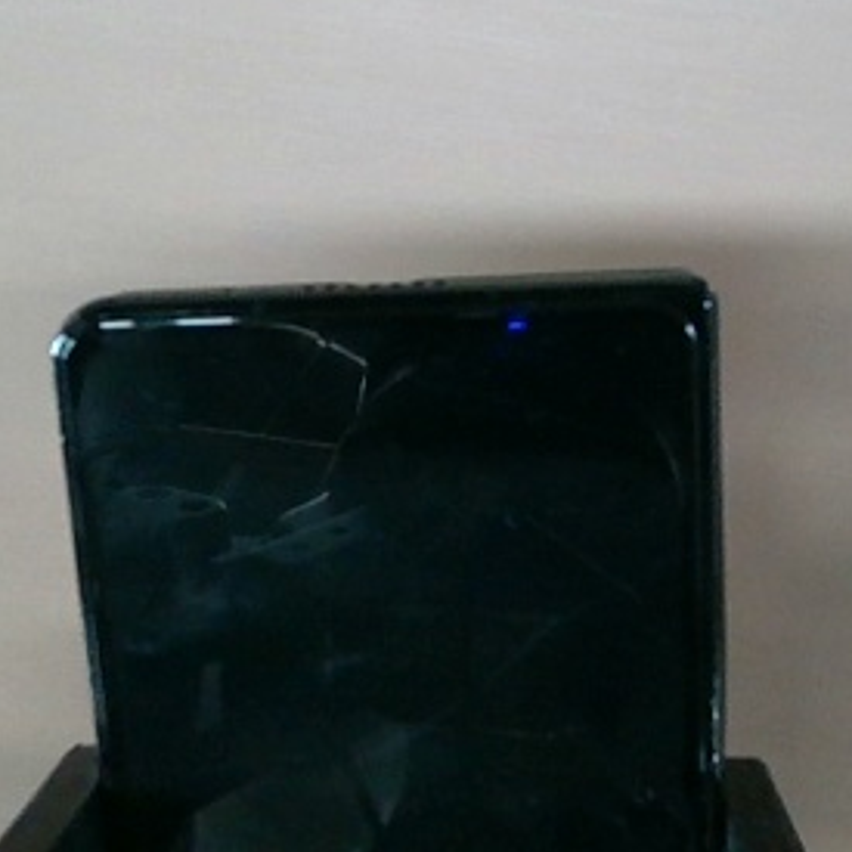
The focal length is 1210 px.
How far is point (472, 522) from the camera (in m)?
0.119
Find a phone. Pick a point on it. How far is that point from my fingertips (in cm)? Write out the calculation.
Where the fingertips would meet: pixel (417, 799), depth: about 16.4 cm
Phone: pixel (398, 525), depth: about 12.0 cm
Ahead = object depth - fingertip depth = 12.0 - 16.4 = -4.4 cm
Right of the fingertips: about 0.1 cm
Down from the fingertips: about -4.4 cm
Total distance = sqrt(ahead^2 + right^2 + down^2) = sqrt((-4.4)^2 + 0.1^2 + (-4.4)^2) = 6.2 cm
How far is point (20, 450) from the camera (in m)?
0.217
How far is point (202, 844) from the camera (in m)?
0.128
